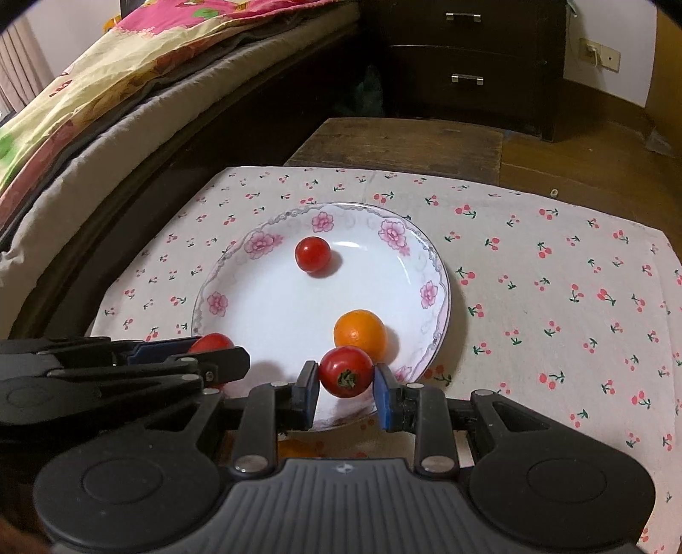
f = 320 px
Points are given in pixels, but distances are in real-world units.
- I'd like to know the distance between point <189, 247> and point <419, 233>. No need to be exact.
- Approximately 25 centimetres.
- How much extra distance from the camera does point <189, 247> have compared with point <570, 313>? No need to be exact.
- Approximately 13 centimetres.
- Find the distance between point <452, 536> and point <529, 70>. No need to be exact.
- Approximately 97 centimetres.
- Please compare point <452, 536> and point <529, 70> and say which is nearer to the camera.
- Point <452, 536>.
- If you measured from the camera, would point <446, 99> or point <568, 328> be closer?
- Point <568, 328>.
